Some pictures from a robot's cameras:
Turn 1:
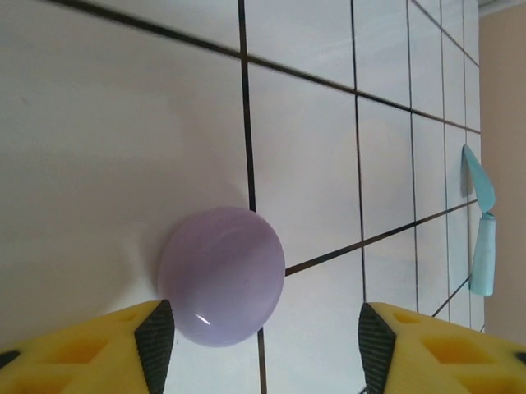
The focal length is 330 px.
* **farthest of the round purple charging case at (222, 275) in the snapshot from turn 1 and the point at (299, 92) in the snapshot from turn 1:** The point at (299, 92) in the snapshot from turn 1
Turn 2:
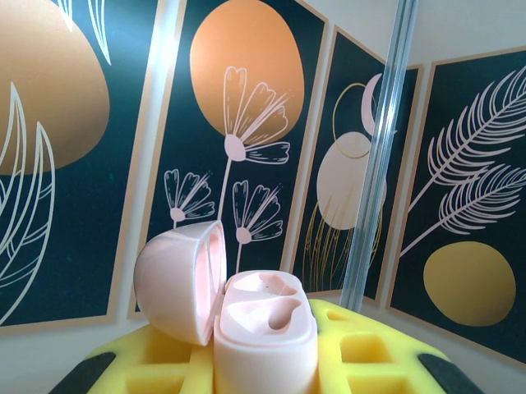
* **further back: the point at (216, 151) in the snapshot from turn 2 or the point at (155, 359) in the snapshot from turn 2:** The point at (216, 151) in the snapshot from turn 2
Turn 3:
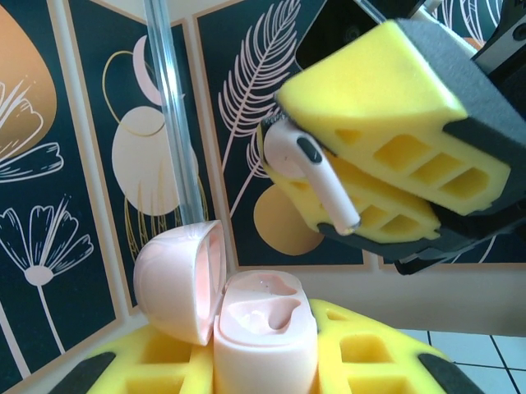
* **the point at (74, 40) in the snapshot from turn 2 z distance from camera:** 41.9 centimetres
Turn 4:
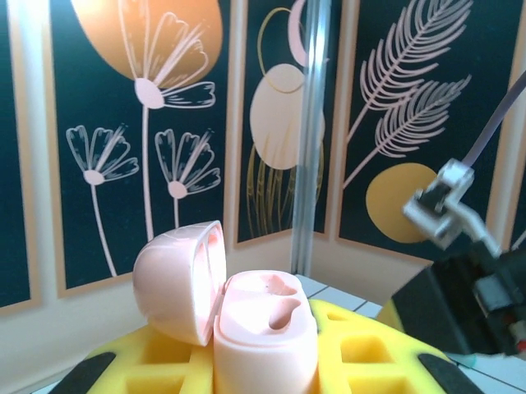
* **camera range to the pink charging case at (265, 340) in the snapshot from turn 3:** 5.8 centimetres
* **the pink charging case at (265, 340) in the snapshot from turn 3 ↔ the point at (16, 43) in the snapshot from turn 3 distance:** 63.4 centimetres
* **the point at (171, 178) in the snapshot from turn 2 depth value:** 53.0 centimetres
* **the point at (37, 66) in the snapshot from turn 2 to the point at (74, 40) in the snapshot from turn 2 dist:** 5.8 centimetres
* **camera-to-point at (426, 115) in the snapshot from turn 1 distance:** 31.4 centimetres
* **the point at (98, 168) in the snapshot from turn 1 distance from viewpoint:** 9.8 centimetres
